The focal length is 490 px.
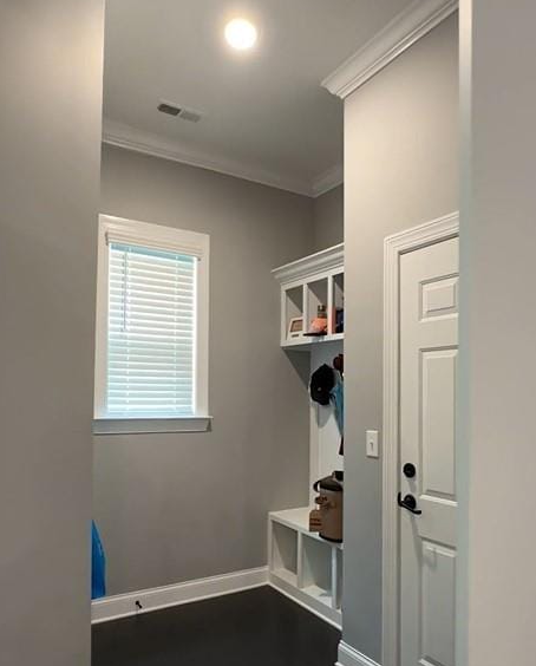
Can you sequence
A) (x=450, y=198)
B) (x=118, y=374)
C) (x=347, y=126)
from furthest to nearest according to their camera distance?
1. (x=118, y=374)
2. (x=347, y=126)
3. (x=450, y=198)

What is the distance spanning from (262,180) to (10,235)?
9.07ft

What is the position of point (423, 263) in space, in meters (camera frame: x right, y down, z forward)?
(0.73, -0.32, 2.26)

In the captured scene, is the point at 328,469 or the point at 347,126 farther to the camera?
the point at 328,469

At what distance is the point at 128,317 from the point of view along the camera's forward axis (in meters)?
3.33

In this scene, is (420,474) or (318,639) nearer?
(420,474)

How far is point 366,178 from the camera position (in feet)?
8.55

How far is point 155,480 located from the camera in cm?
329

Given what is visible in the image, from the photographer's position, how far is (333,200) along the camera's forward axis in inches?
155

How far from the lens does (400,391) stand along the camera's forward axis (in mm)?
2339

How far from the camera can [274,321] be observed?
3.89 meters

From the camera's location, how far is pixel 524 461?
0.89 metres

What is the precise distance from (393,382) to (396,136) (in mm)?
1218

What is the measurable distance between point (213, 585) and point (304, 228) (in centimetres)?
286

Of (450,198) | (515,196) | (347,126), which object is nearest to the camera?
(515,196)

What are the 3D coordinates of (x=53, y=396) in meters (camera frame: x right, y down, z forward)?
(-0.67, 0.20, 1.53)

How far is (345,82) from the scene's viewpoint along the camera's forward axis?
272cm

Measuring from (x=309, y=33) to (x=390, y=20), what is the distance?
0.38 m

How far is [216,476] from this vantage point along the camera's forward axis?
3.51 m

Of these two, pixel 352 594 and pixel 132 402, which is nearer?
pixel 352 594

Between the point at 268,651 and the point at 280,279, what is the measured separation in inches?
100

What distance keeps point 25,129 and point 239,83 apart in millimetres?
1674

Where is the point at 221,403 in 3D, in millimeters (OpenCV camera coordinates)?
(-343, 525, 3590)
